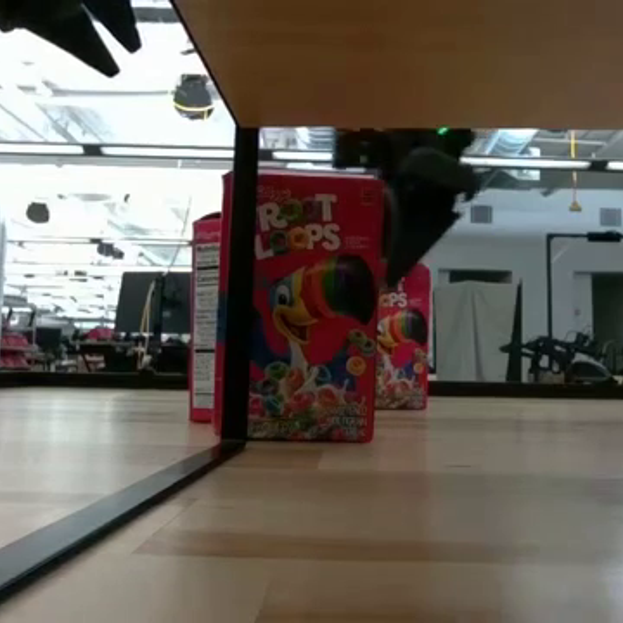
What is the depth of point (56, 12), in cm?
43.5
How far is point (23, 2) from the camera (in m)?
0.427
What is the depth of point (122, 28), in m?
0.401
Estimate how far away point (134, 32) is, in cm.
40.8
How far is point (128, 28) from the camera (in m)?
0.405
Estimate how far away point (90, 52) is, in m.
0.445
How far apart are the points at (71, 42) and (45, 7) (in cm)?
2.9
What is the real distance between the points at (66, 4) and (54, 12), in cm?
1.3
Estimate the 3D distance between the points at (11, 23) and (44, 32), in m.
0.039
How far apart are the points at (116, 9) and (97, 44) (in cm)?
6.4
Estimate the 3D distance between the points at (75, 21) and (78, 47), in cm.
2.1
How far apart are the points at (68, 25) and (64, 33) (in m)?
0.008
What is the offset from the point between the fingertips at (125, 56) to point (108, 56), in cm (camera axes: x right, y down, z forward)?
-2.0, -0.8, 1.7
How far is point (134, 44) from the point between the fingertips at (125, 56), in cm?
3.1
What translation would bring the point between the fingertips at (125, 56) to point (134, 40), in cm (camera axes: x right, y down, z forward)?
1.6, 0.1, -2.6
